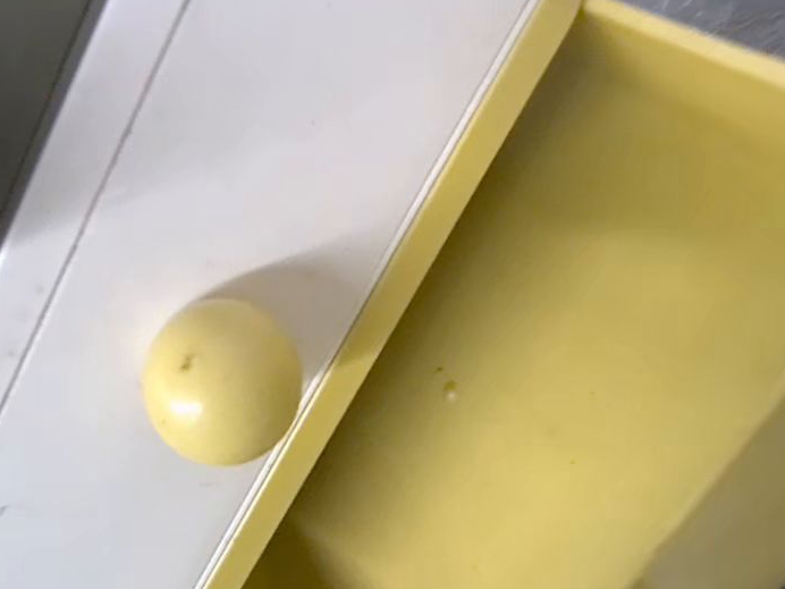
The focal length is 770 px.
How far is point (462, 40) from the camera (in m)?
0.13
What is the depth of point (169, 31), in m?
0.11
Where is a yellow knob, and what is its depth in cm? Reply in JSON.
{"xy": [219, 380], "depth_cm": 12.4}
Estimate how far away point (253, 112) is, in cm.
12.2
